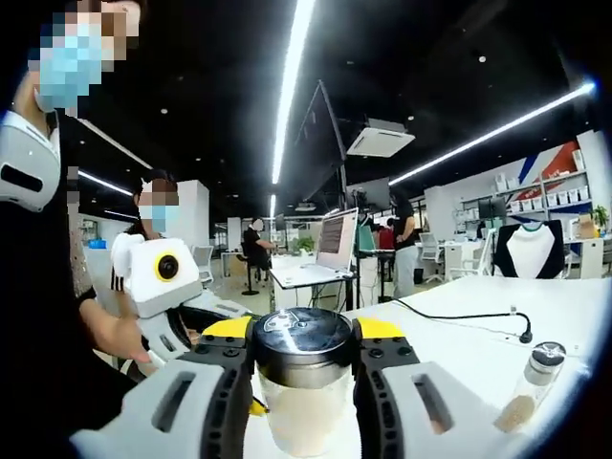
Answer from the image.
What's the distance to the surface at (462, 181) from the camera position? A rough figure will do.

~417 cm

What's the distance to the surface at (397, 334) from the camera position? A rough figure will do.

~8 cm

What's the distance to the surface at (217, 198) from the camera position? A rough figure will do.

~586 cm

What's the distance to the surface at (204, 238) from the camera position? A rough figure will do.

~504 cm

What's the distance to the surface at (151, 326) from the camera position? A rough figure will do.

~12 cm

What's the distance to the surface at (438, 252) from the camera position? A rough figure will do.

~291 cm

